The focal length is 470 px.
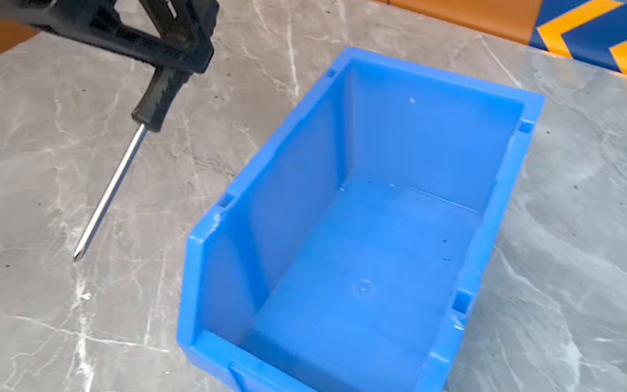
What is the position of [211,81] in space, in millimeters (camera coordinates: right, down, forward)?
(-121, -125, 558)

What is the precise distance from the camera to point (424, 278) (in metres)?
0.362

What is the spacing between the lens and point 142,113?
240 millimetres

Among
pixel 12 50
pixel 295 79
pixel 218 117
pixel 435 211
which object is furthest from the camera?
pixel 12 50

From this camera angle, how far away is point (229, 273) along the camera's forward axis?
0.295 meters

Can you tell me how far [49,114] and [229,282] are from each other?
14.67 inches

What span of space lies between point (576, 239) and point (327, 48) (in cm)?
35.3

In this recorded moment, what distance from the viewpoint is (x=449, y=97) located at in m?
0.350

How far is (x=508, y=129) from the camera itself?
1.115 ft

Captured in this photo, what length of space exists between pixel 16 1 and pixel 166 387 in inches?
9.43

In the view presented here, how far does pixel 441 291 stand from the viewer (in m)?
0.354

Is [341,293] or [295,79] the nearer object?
[341,293]

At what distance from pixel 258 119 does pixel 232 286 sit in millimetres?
243

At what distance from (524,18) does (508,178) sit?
39.4 cm

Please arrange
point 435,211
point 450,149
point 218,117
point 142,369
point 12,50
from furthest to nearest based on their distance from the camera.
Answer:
point 12,50 → point 218,117 → point 435,211 → point 450,149 → point 142,369

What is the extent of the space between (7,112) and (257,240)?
1.346 ft

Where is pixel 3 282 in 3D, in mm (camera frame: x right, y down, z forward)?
(-261, 68, 389)

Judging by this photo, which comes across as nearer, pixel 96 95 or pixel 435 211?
pixel 435 211

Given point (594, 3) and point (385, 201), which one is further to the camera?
point (594, 3)

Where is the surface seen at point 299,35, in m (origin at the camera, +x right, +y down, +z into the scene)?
(-0.019, -0.192, 0.612)

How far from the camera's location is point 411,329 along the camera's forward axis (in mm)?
335

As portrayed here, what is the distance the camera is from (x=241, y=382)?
0.905 feet

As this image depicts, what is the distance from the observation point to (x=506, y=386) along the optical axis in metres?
0.306
